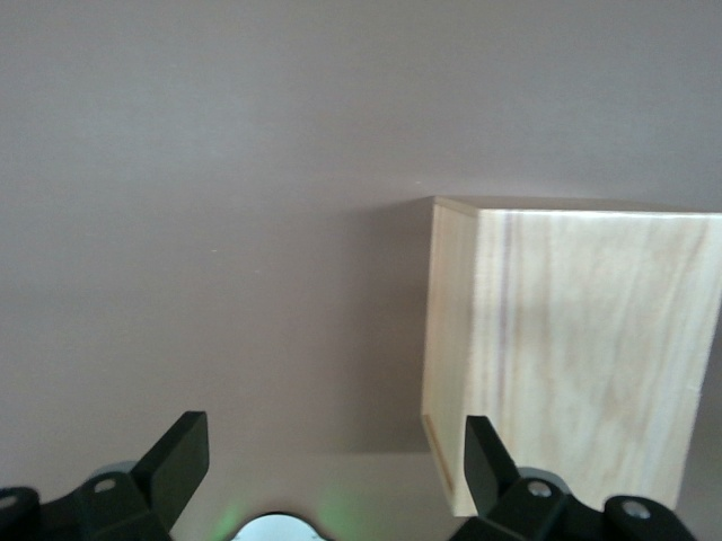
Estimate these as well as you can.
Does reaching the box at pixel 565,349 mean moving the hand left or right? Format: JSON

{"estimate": "right"}

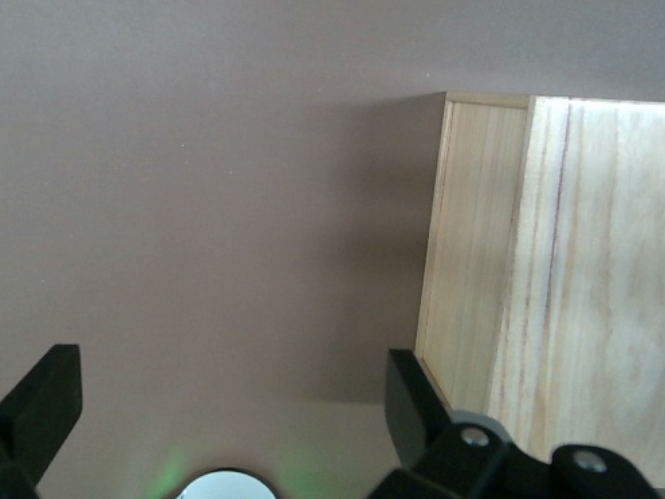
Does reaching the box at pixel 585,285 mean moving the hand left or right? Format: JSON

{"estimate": "right"}

